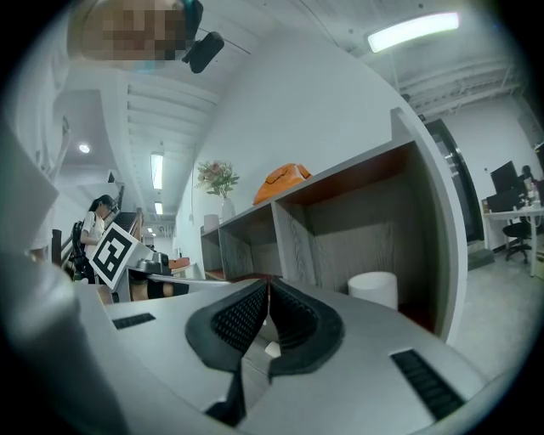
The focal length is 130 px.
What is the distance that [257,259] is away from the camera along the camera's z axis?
0.510 meters

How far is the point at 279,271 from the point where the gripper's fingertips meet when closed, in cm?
34.5

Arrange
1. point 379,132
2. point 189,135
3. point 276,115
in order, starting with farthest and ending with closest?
point 189,135
point 276,115
point 379,132

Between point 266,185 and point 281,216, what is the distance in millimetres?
113

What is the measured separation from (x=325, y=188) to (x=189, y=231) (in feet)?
6.099

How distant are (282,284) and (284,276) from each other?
152mm

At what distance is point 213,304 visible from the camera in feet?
0.202

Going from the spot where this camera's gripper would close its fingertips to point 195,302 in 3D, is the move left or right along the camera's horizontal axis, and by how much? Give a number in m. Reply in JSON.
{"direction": "left", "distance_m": 0.039}

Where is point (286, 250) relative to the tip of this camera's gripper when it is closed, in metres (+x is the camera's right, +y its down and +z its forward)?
(0.036, 0.014, 0.141)

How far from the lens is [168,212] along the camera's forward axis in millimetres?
2472

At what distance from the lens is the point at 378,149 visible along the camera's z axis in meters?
0.125

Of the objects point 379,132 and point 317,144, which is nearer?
point 379,132

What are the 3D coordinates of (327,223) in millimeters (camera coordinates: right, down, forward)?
(138, 17, 305)

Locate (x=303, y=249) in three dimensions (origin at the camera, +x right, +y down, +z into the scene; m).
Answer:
(0.071, 0.076, 0.286)

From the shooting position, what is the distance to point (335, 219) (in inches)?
11.46

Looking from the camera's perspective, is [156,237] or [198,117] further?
[156,237]

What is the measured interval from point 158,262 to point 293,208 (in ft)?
0.911

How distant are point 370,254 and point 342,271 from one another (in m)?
0.076

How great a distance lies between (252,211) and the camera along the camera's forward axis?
318 mm

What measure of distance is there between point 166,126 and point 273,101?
186.6 cm

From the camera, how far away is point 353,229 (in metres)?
0.261

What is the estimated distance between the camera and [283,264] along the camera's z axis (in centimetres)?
23.6

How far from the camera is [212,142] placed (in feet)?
3.442

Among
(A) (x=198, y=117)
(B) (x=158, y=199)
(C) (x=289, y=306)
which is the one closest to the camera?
(C) (x=289, y=306)

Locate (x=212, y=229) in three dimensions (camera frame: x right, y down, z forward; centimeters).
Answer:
(-26.6, 6.0, 53.5)

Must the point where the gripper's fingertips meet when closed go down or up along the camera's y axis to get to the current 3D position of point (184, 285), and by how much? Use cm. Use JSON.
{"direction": "down", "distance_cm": 2.2}

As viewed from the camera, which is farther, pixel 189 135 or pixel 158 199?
pixel 158 199
